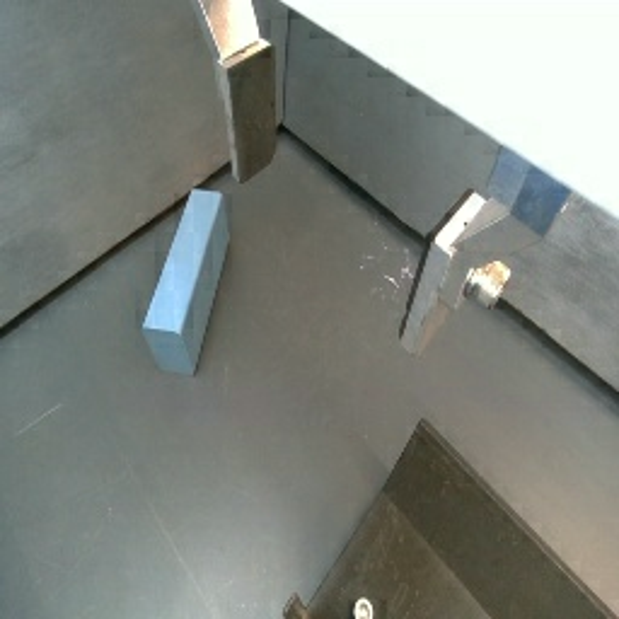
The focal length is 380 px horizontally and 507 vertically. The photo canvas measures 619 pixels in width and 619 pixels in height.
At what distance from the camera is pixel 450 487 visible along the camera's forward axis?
0.654 feet

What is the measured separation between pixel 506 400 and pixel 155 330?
233mm

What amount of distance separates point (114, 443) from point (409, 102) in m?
0.300

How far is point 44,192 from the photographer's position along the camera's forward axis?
0.930ft

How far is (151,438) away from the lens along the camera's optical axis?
243 millimetres

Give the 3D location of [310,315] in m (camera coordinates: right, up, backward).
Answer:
(0.006, -0.002, -0.288)

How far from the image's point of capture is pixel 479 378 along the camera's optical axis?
26.3 cm

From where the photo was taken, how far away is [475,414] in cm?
25.1

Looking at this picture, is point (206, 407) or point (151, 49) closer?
point (206, 407)

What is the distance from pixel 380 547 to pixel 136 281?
23.2cm

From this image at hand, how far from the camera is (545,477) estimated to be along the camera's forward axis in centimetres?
23.1

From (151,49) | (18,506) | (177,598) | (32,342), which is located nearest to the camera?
(177,598)

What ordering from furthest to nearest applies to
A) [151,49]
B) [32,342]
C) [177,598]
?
[151,49]
[32,342]
[177,598]

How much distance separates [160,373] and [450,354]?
0.207m

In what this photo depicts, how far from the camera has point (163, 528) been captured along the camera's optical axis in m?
0.218

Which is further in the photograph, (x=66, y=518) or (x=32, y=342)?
(x=32, y=342)

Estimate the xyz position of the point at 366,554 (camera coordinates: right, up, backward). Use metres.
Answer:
(0.035, -0.099, -0.204)

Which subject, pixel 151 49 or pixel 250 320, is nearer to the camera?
pixel 250 320

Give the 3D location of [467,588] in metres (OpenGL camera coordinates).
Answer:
(0.087, -0.109, -0.196)

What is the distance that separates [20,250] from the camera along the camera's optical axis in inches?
10.91

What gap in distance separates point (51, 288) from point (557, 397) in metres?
0.373

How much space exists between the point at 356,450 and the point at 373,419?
0.021 meters

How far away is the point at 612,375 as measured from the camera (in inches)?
9.85
